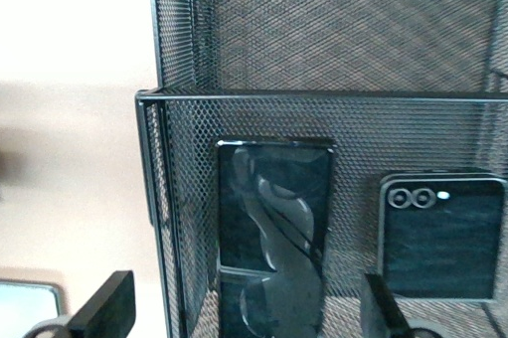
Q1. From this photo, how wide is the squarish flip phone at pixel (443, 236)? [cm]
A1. 7.0 centimeters wide.

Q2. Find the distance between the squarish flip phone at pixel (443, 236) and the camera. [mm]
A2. 225 millimeters or so.

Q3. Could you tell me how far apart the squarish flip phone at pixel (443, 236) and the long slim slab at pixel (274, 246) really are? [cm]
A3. About 10.0 centimeters apart.

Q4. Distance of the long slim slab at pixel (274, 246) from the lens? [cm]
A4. I'd estimate 23.8 centimeters.

